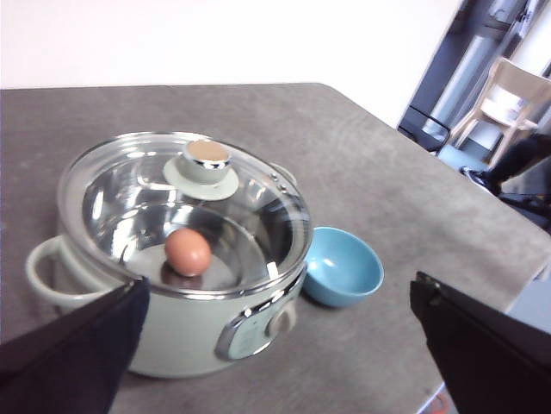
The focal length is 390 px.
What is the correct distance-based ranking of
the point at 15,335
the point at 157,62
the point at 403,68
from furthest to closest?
1. the point at 403,68
2. the point at 157,62
3. the point at 15,335

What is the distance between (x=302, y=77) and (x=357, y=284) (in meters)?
0.793

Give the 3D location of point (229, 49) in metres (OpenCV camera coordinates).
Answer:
(-0.124, -0.373, 0.927)

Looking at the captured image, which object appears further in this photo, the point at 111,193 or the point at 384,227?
the point at 384,227

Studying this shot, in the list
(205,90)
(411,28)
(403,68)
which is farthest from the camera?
(403,68)

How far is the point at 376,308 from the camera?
1.755 feet

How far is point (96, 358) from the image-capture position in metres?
0.100

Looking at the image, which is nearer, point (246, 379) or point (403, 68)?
point (246, 379)

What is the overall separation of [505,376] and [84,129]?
69.5 cm

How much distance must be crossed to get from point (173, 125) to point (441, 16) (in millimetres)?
1130

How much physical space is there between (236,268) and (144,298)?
13.27 inches

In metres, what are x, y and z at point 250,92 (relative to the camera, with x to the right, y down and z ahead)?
(-0.080, -0.288, 0.980)

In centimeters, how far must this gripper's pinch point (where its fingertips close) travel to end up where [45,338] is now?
6.9

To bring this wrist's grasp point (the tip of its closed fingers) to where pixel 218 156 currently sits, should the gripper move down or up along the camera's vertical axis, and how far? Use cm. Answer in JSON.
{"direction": "up", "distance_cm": 7.3}

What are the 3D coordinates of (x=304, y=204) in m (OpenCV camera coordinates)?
(0.025, -0.003, 0.445)

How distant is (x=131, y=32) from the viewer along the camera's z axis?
0.760 metres

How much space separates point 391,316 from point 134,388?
13.02 inches

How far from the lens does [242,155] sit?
47.3 cm

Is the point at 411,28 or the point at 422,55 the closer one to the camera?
the point at 411,28

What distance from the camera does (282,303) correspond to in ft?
1.172

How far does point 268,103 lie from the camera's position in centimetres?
96.4

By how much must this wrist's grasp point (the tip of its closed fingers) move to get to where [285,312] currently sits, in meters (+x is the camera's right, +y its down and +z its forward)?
(0.003, 0.070, 0.228)

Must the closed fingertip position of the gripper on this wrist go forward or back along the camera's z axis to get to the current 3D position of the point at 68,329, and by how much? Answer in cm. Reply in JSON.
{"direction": "back", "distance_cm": 4.0}

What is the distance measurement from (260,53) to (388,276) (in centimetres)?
67.3

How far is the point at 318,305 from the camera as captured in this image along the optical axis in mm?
505

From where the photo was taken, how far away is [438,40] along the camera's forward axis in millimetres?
1493

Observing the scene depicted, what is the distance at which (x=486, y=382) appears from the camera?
0.095 m
